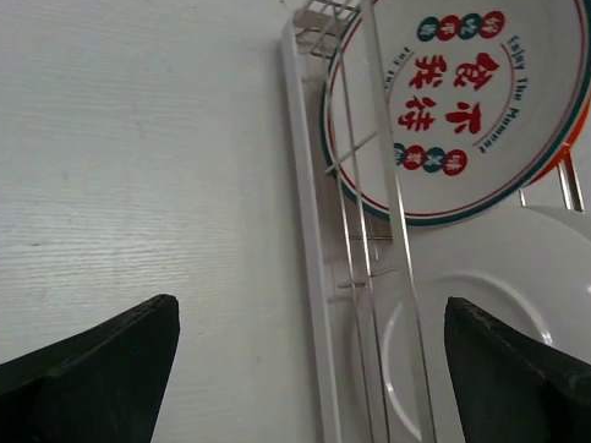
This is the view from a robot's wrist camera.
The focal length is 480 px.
How far ahead of the fingertips, along the approach axis, is the white plate seen at <486, 33>?
Answer:
0.256 m
Lateral shift needed to align the end effector with the white plate seen at <486, 33>?
Answer:
right 0.118 m
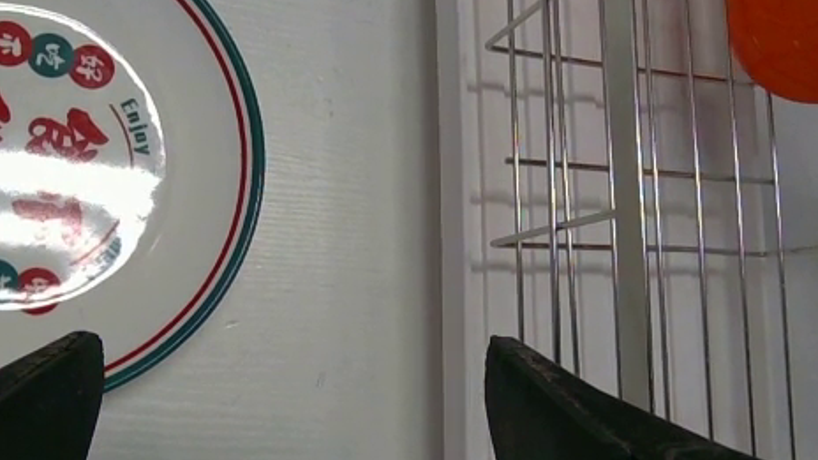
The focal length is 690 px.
How far ahead of the fingertips, along the approach axis, is the rack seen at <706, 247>?
Answer:
0.182 m
Lateral shift needed to align the end effector with the white plate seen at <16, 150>?
Answer:
left 0.114 m
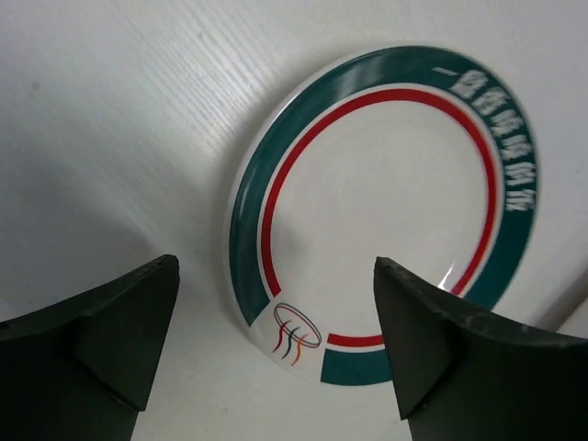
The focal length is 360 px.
How far ahead of the fingertips, along the approach axis, is the plate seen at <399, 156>?
Answer:
0.080 m
Lateral shift needed to align the end effector with the plate?
Answer:
right 0.069 m
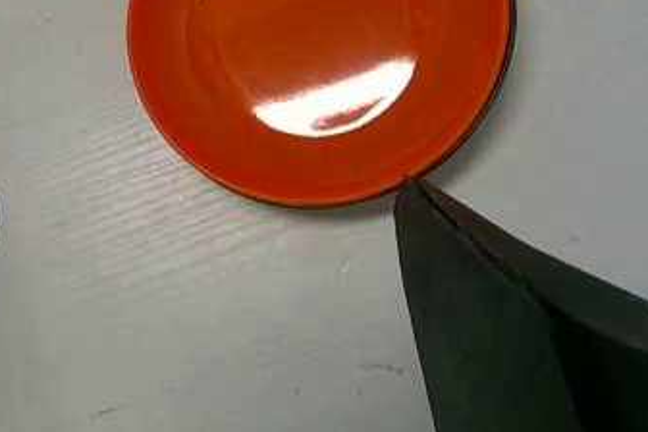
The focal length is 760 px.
How far ahead of the fingertips, along the approach axis, is the orange-red plate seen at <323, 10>?
Answer:
0.154 m
Lateral shift needed to align the end effector with the orange-red plate?
Answer:
right 0.046 m
